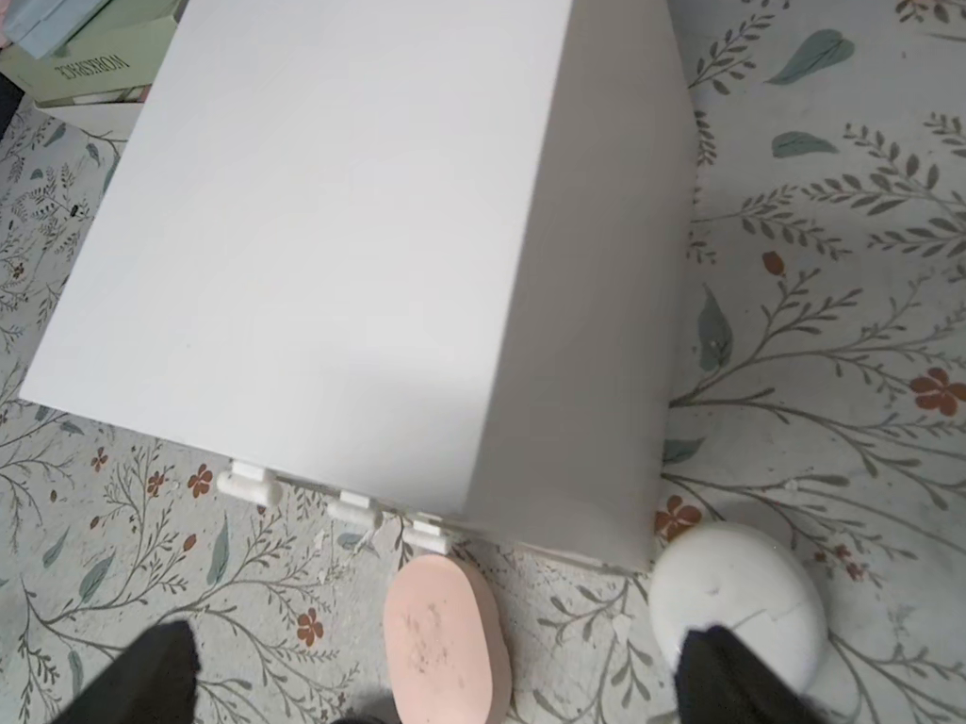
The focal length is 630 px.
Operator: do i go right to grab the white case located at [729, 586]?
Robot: Yes
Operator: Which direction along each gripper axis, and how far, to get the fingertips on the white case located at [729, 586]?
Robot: Right 87 mm, down 73 mm, forward 75 mm
